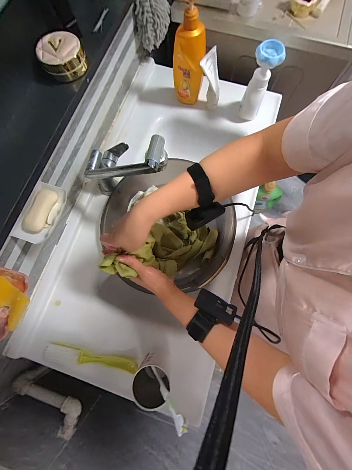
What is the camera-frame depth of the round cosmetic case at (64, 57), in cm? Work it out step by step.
Edge pixels: (35, 55), (86, 55)
Actual size across the view ≈ 8.7 cm
Size in pixels = 86 - 35 = 51 px
Focal length ≈ 190 px
Distance = focal length * actual size / size in pixels = 190 * 8.7 / 51 = 32.4 cm
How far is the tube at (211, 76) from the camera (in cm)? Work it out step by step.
Edge pixels: (209, 50), (213, 107)
Actual size across the view ≈ 18.2 cm
Size in pixels = sqrt((213 - 209)^2 + (107 - 50)^2) = 57 px
Distance = focal length * actual size / size in pixels = 190 * 18.2 / 57 = 60.7 cm
